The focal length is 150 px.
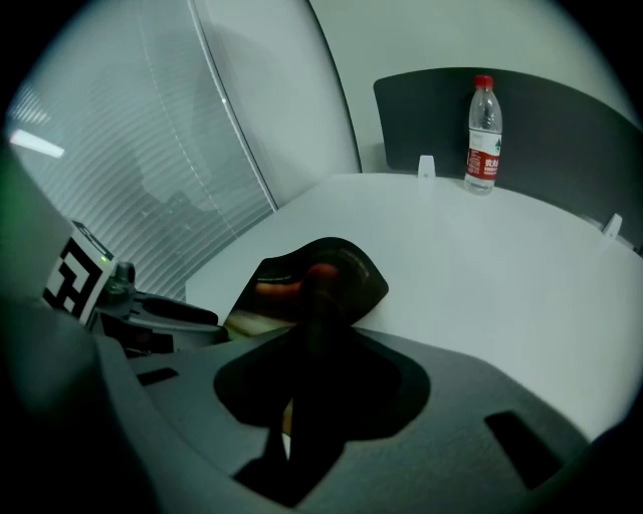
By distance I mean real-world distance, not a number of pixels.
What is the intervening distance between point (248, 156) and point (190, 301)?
0.396 metres

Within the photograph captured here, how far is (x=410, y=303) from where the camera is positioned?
132 mm

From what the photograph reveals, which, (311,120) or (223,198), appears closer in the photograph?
(223,198)

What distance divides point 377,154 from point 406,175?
233 millimetres

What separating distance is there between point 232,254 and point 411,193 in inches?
16.52

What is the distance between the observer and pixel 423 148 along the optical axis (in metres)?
0.275

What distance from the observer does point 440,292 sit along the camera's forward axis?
12.7 centimetres

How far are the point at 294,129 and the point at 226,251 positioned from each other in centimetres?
42.7

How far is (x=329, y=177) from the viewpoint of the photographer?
0.547 metres

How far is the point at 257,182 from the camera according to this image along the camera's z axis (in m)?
0.414

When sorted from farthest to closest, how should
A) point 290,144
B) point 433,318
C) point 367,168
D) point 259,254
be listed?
point 367,168
point 290,144
point 259,254
point 433,318

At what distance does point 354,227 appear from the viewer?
0.253 meters

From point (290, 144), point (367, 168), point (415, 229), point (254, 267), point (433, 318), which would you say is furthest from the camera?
point (367, 168)

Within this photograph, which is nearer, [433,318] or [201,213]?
[433,318]

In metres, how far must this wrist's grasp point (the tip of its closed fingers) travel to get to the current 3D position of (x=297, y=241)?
0.187

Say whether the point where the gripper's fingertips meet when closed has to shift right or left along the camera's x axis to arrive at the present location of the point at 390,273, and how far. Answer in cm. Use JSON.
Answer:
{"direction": "right", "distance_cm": 8.5}

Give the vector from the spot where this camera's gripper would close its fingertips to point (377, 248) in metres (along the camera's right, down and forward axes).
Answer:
(0.082, -0.058, 0.094)

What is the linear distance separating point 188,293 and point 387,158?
593 millimetres

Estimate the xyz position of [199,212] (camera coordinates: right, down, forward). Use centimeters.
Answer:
(-32.3, -10.4, 32.6)

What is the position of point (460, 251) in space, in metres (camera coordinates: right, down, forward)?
(0.172, -0.001, 0.150)

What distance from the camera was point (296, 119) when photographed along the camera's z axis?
0.393m

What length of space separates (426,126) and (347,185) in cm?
25.5

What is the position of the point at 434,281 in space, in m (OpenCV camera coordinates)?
(0.120, 0.032, 0.138)

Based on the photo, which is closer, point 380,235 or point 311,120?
point 380,235

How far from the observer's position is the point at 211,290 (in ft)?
0.804

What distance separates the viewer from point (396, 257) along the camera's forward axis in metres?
0.178
